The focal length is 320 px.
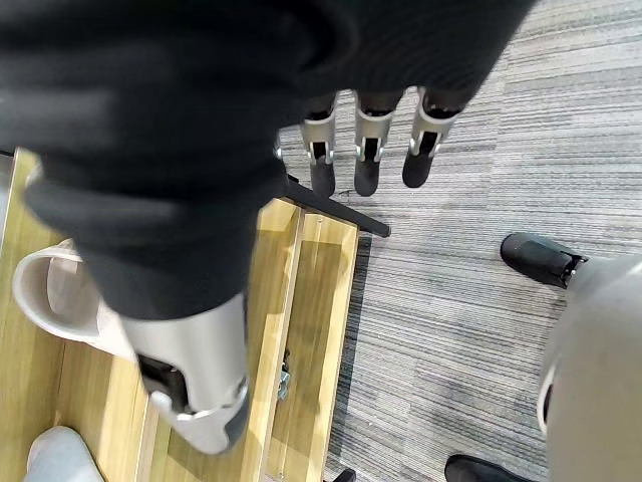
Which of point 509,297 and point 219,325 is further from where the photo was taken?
point 509,297

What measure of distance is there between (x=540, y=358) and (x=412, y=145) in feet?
1.769

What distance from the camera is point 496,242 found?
57.2cm

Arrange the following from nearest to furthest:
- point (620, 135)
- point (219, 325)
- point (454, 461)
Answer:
point (219, 325)
point (620, 135)
point (454, 461)

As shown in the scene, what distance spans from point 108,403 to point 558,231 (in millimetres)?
685

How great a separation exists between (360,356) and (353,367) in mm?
30

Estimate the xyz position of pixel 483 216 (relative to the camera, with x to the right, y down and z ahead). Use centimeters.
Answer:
(32.4, -7.7, 58.7)

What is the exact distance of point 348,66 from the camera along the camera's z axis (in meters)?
0.062

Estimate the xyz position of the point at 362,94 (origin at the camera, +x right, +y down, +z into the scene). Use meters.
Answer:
(0.019, -0.056, 0.108)

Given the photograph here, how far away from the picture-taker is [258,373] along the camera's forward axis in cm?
47.5

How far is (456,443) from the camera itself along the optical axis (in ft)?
1.896

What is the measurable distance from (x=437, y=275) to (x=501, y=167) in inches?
8.90

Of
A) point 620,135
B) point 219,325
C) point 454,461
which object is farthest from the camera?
point 454,461

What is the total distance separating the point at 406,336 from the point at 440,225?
0.771ft

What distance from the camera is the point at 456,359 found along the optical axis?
59.1 centimetres

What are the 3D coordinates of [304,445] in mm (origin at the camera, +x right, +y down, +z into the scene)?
(-6, 372, 630)

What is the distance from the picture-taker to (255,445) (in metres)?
0.467

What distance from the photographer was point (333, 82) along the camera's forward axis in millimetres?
67

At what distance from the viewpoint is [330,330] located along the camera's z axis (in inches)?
24.74

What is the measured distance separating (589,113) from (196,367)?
2.309 ft

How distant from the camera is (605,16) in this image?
503 millimetres

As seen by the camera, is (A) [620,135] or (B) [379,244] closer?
(A) [620,135]

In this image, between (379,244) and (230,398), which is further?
(379,244)
